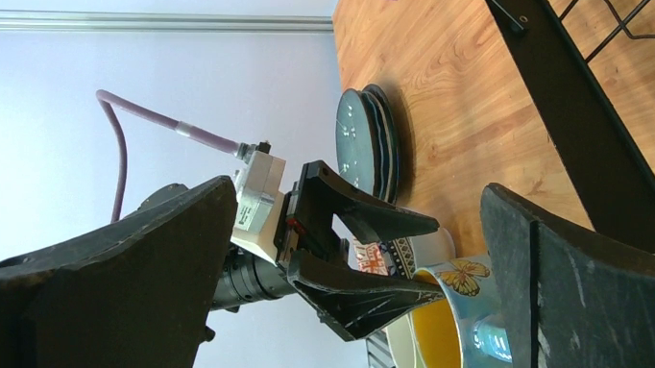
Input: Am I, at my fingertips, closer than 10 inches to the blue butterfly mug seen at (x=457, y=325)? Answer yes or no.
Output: Yes.
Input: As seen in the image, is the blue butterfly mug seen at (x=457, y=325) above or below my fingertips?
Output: Below.
